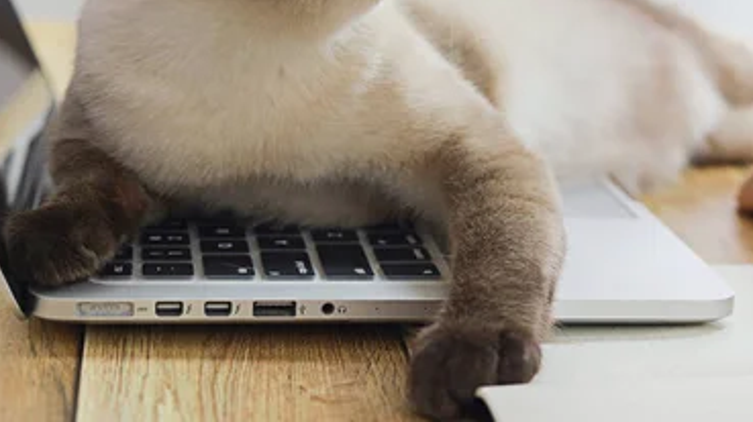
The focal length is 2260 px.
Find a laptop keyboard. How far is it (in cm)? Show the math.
Pixel: (270, 255)
Edges: (119, 251), (429, 255)
Size in the image = sqrt((429 - 119)^2 + (255 - 251)^2) = 310 px
Actual size ≈ 10.3 cm
Depth = focal length * actual size / size in the image = 2260 * 10.3 / 310 = 75.1 cm
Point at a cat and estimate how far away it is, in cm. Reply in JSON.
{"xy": [374, 70], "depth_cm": 85.5}
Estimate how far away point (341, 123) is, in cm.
83.9
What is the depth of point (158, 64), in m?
0.826
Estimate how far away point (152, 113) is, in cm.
82.3
